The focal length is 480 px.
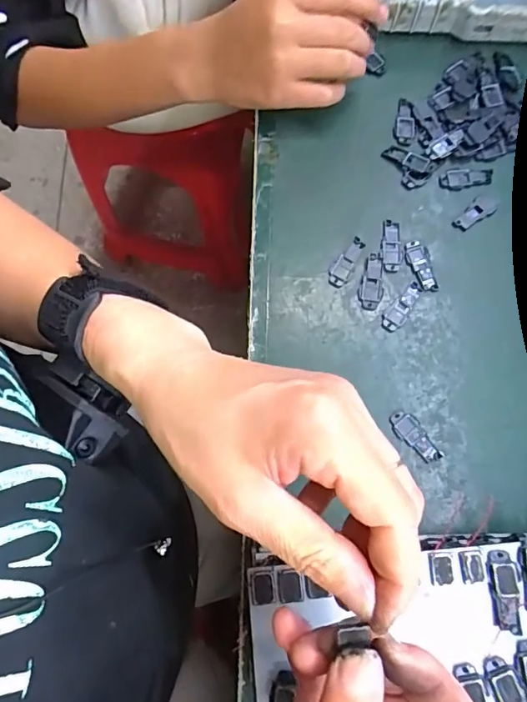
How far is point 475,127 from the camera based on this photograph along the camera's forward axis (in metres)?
0.370

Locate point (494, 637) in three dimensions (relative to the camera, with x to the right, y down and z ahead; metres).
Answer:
(0.121, 0.151, 0.255)

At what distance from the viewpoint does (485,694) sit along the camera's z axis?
0.811 ft

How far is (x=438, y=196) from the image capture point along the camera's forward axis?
366mm

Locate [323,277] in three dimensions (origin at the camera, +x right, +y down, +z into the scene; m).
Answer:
(0.043, -0.053, 0.351)

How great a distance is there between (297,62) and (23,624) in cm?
35.8

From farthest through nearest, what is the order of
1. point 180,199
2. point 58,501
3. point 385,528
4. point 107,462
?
point 180,199, point 107,462, point 58,501, point 385,528

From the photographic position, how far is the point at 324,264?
1.155 ft

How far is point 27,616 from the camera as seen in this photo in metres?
0.179

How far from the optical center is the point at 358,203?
0.364 meters

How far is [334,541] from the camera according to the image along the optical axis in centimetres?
17.4

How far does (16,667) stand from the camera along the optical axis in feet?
0.575

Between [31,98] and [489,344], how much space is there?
1.448 ft

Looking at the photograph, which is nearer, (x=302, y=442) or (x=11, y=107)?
(x=302, y=442)

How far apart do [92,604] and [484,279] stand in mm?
319

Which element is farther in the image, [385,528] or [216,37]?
[216,37]

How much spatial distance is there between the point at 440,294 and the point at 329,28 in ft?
0.650

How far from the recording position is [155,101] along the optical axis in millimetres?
395

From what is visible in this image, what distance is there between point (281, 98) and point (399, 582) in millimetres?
321

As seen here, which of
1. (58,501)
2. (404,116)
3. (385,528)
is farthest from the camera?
(404,116)

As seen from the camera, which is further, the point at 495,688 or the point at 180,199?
the point at 180,199

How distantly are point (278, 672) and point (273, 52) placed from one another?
379mm

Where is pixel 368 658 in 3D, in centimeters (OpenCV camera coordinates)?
(3.7, 10.8, 17.0)
